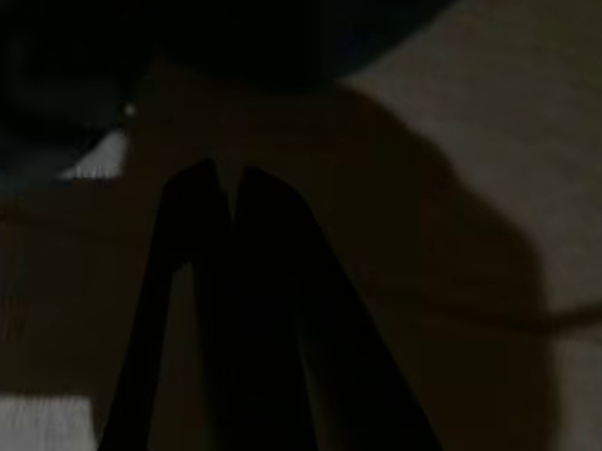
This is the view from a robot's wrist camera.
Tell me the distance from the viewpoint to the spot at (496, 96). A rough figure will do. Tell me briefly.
10 inches or so.
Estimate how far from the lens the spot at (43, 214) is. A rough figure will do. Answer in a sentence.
I'd say 9 inches.
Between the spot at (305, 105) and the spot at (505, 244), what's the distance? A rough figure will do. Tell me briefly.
About 3 inches apart.
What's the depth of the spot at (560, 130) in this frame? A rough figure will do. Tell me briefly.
About 10 inches.
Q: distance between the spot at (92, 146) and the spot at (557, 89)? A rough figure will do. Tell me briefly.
Just about 5 inches.
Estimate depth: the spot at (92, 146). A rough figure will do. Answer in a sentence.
The camera is 9 inches from the spot at (92, 146).
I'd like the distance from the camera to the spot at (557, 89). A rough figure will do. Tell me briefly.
Maybe 10 inches.
